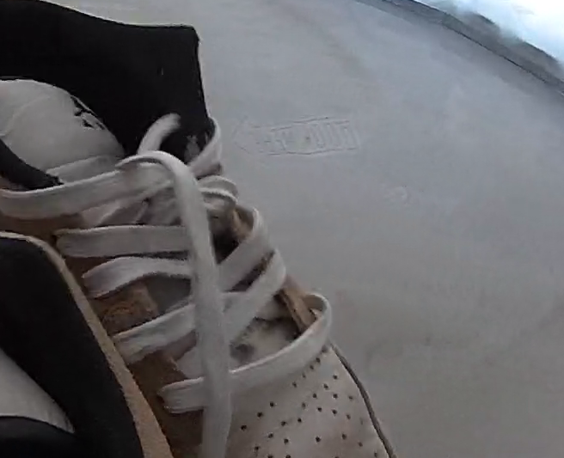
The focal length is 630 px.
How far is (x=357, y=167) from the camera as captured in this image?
14.79 inches

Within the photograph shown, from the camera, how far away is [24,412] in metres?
0.11

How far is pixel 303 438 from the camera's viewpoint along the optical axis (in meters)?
0.18

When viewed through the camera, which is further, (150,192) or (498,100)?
(498,100)

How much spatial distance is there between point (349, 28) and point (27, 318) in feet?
1.38

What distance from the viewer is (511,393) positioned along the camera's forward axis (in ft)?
1.01

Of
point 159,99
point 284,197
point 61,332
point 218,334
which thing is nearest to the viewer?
point 61,332

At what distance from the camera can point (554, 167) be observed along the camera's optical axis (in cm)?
48.6

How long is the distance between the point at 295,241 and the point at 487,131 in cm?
23.1

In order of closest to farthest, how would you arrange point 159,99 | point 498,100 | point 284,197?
point 159,99 < point 284,197 < point 498,100

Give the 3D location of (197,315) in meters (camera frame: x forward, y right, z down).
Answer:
(0.156, -0.021, 0.021)

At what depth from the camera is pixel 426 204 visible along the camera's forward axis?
1.244ft

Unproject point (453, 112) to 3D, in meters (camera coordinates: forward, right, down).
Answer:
(0.468, 0.128, -0.089)

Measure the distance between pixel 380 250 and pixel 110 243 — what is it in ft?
0.67

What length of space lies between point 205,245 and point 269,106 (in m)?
0.24

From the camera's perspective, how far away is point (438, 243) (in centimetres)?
36.0

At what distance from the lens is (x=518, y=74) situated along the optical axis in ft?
1.89

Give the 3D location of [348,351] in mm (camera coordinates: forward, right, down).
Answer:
(286, 30, 55)

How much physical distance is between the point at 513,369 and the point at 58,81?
26.1 centimetres

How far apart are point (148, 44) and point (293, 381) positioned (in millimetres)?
120

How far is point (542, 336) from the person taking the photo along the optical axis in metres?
0.35

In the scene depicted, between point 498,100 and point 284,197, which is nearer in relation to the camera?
point 284,197
